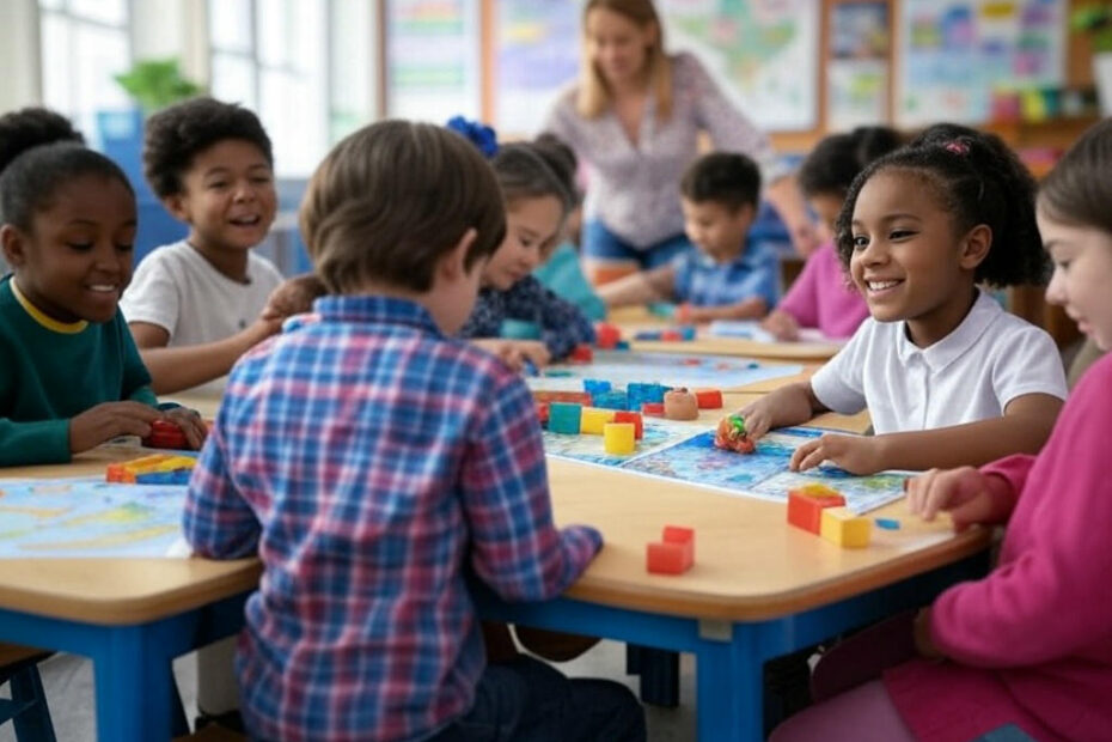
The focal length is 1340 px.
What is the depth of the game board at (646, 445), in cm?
187.8
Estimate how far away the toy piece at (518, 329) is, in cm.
291.0
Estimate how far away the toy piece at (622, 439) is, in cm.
180.5
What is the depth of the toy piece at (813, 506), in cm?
139.5
